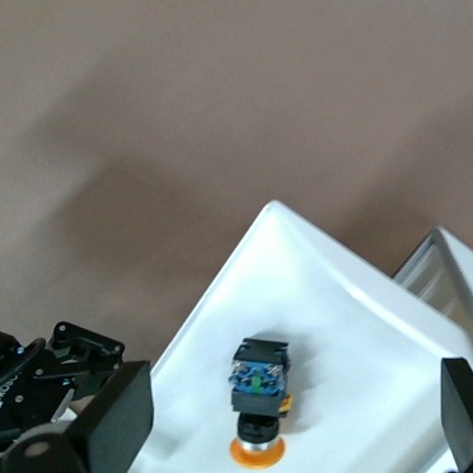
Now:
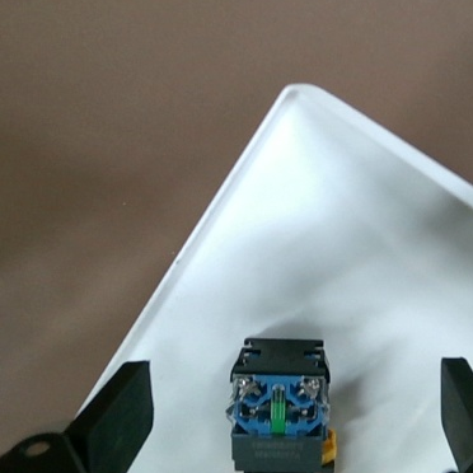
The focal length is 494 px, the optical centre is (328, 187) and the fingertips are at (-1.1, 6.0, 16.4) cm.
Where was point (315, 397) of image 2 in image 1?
[276, 375]
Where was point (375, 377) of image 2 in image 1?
[318, 366]
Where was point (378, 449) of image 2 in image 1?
[320, 408]
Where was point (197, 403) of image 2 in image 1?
[215, 372]
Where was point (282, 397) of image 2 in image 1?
[259, 374]
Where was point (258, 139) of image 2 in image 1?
[250, 233]
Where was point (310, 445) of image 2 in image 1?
[272, 401]
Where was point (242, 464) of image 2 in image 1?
[237, 408]
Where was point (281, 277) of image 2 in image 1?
[265, 306]
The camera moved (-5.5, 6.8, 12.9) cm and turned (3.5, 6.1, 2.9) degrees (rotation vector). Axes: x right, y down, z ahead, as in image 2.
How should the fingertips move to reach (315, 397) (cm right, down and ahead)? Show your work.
Match in image 1: (276, 375)
Lens distortion: small
Corrected for the turn = (276, 375) rotated by (-3.5, -6.1, -2.9) degrees = (231, 418)
Shift in x = 231 − 315 = -84 px
Pixels from centre = 231 − 328 = -97 px
Depth = (focal length × move right − pixels from centre × move ahead) / shift = (494 × (-5.5) − (-97) × 12.9) / (-84) = (-2717 − (-1251.3)) / (-84) = -1465.7 / (-84) = 17.4 cm
Right of the camera = (x − centre x) × depth / focal length = (315 − 328) × 17.4 / 494 = -0.5 cm
Down from the camera = (y − centre y) × depth / focal length = (397 − 187) × 17.4 / 494 = 7.4 cm
From the fingertips = (right, down, depth) − fingertips = (-0.5, 7.4, 17.4) − (-1.1, 6.0, 16.4) = (0.6, 1.4, 1.0) cm
Between the fingers? maybe
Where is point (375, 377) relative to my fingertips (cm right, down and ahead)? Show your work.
Match in image 1: (318, 366)
Lens distortion: small
Corrected for the turn = (318, 366) rotated by (-3.5, -6.1, -2.9) degrees = (274, 404)
Shift in x = 274 − 375 = -101 px
Pixels from centre = 274 − 328 = -54 px
Depth = (focal length × move right − pixels from centre × move ahead) / shift = (494 × (-5.5) − (-54) × 12.9) / (-101) = (-2717 − (-696.6)) / (-101) = -2020.4 / (-101) = 20.0 cm
Right of the camera = (x − centre x) × depth / focal length = (375 − 328) × 20.0 / 494 = 1.9 cm
Down from the camera = (y − centre y) × depth / focal length = (377 − 187) × 20.0 / 494 = 7.7 cm
From the fingertips = (right, down, depth) − fingertips = (1.9, 7.7, 20.0) − (-1.1, 6.0, 16.4) = (3.0, 1.7, 3.6) cm
Between the fingers? no
